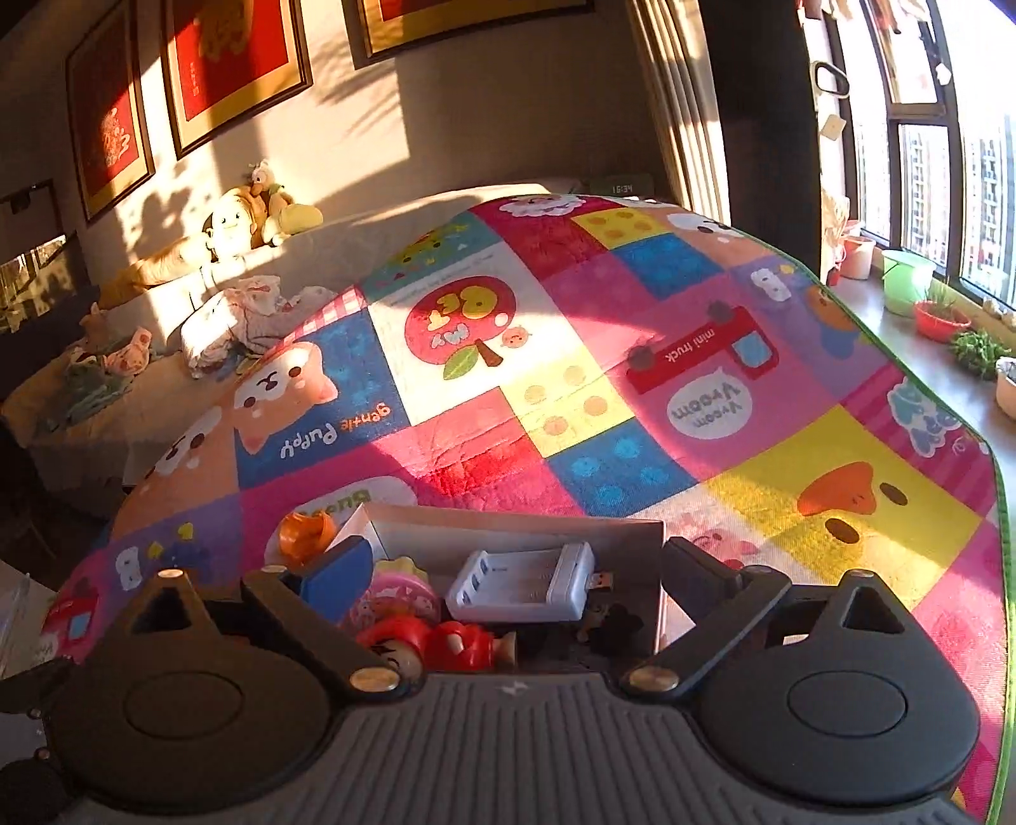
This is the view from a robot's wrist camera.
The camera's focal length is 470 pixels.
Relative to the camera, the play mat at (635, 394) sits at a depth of 446mm.
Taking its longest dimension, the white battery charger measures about 78mm.
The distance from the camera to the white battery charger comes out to 252mm.
